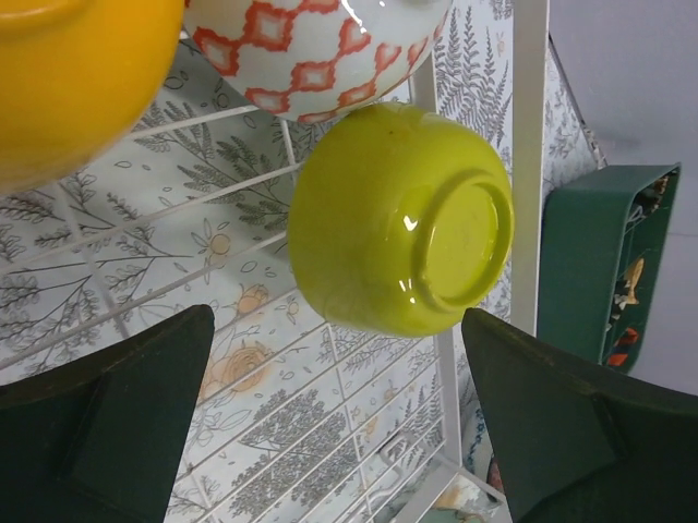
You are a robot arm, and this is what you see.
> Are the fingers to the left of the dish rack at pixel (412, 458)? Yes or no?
Yes
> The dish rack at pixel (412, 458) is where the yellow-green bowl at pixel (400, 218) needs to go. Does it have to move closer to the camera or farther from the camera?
Farther
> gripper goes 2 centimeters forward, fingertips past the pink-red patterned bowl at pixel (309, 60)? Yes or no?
No
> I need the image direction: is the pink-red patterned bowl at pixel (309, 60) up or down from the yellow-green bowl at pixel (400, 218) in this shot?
Up
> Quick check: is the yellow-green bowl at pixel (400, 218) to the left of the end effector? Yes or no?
No
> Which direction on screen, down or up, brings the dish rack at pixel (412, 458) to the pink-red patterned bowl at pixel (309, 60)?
Up
